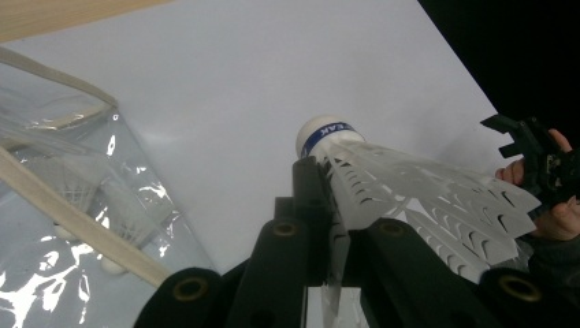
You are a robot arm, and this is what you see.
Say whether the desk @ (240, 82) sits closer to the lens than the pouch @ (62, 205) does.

no

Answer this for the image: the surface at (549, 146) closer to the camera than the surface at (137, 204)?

no

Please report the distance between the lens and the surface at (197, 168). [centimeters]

34.2 centimeters

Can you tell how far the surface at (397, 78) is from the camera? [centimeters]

49.5 centimeters

